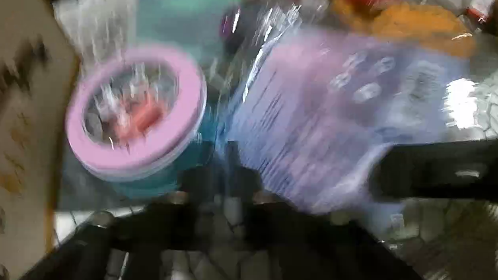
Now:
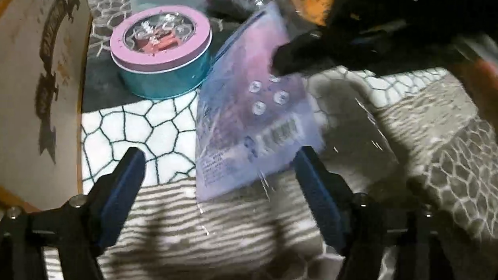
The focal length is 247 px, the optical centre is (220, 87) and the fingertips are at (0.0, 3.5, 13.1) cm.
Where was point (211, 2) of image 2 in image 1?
[228, 37]
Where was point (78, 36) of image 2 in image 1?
[46, 107]
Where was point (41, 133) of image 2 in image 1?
out of view
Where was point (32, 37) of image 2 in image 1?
out of view
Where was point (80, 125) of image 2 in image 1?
[54, 230]
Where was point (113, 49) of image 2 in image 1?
[71, 140]
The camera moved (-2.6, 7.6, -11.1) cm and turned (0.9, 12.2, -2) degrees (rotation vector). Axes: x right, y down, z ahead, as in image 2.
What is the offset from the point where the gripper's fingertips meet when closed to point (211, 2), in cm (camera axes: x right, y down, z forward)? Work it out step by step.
In image 1: (228, 37)
Lens distortion: too large to triangulate
Depth ≈ 32.8 cm
Right of the camera ≈ -1.2 cm
Down from the camera ≈ -11.8 cm
From the fingertips = (right, down, depth) − fingertips = (-1.2, -11.8, 32.8) − (0.0, 3.5, 13.1) = (-1.2, -15.3, 19.7) cm
Between the fingers? no
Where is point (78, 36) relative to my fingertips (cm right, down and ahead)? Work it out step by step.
In image 1: (46, 107)
Lens distortion: too large to triangulate
Depth ≈ 26.0 cm
Right of the camera ≈ -17.2 cm
Down from the camera ≈ -6.2 cm
From the fingertips = (right, down, depth) − fingertips = (-17.2, -6.2, 26.0) − (0.0, 3.5, 13.1) = (-17.2, -9.7, 12.9) cm
Between the fingers? no
